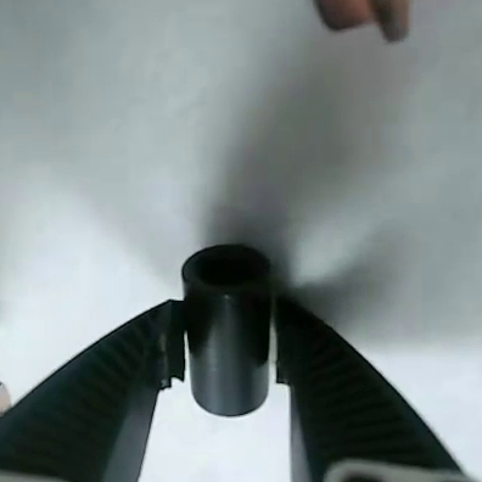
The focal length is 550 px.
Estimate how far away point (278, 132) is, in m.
0.11
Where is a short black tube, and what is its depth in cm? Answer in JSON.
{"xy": [230, 331], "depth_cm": 12.1}
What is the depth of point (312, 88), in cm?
10.5
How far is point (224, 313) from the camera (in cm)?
11.8
